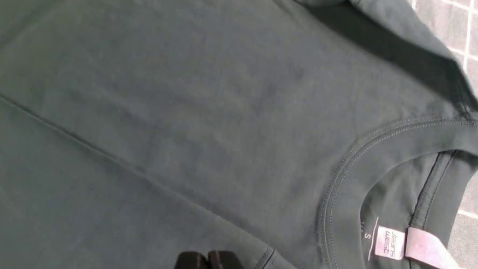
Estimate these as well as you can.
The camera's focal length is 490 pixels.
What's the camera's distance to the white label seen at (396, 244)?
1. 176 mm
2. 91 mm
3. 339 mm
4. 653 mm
3. 339 mm
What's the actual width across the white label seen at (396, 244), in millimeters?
21 mm
